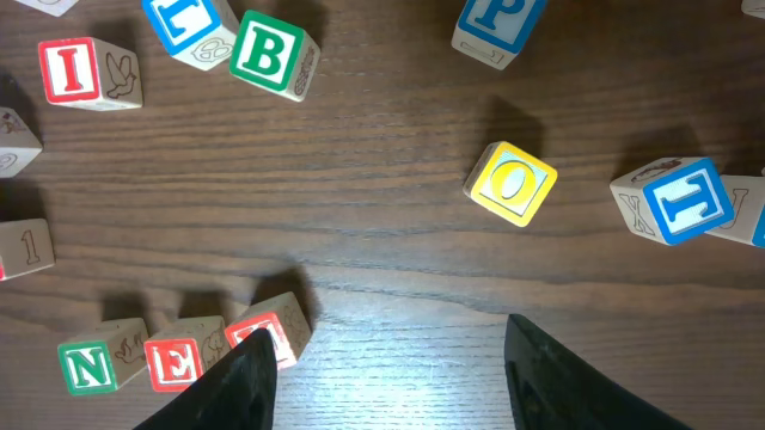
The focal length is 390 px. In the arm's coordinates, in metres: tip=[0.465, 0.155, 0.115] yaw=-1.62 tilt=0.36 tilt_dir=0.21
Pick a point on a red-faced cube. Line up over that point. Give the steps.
Red-faced cube: at (91, 77)
Going straight down, the gripper lands at: (400, 259)
Error right in the picture ≈ -0.149 m
Error up in the picture ≈ 0.093 m
Picture right, in the arm's axes = (cos(yaw), sin(yaw)) = (cos(-1.62), sin(-1.62)) = (-0.049, -0.999)
Picture up, in the arm's axes = (-sin(yaw), cos(yaw)) = (0.999, -0.049)
Move = error right × picture right + error up × picture up = -0.149 × (-0.049, -0.999) + 0.093 × (0.999, -0.049) = (0.100, 0.144) m
Target = tip + move = (0.465, 0.155) + (0.100, 0.144) = (0.565, 0.299) m
Length of the move = √(0.100² + 0.144²) = 0.175 m
Lined up to begin with (within 0.02 m)? 0.175 ≥ 0.02, so no
